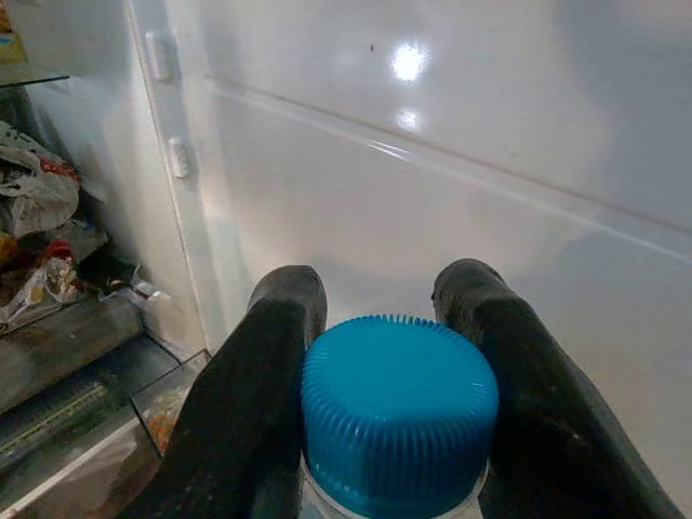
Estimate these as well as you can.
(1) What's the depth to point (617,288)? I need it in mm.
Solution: about 171 millimeters
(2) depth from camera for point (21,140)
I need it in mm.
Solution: about 531 millimeters
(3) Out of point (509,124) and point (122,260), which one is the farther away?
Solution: point (122,260)
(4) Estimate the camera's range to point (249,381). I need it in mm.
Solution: about 59 millimeters
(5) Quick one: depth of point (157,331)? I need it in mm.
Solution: about 645 millimeters
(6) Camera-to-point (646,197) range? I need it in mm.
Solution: about 151 millimeters
